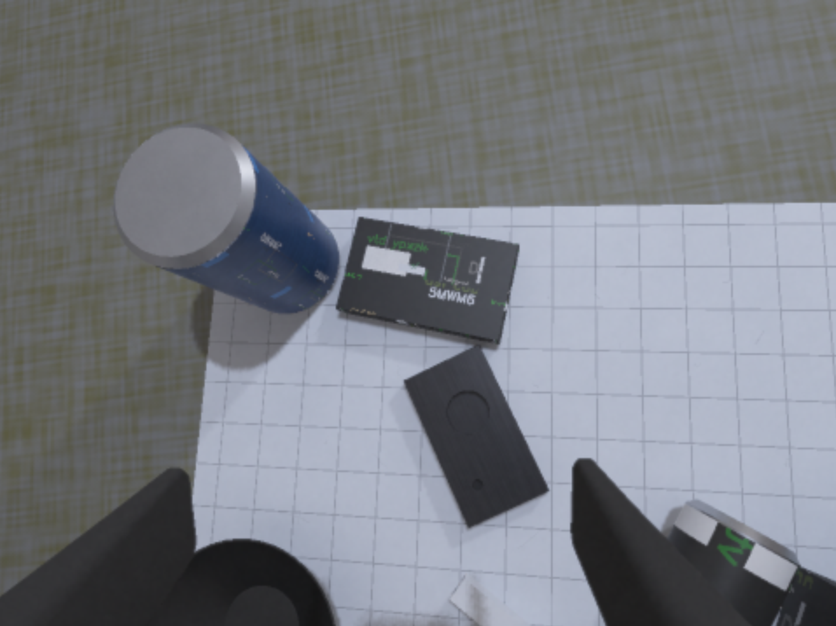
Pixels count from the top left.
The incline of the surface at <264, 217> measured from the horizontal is 90°.
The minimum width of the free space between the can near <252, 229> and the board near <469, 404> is 73 millimetres.
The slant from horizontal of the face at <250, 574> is 39°.
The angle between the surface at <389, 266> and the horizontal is 0°.
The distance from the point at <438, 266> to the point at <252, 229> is 118 millimetres.
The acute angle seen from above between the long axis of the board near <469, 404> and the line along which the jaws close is 67°.
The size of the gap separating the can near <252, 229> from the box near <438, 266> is 7 millimetres.
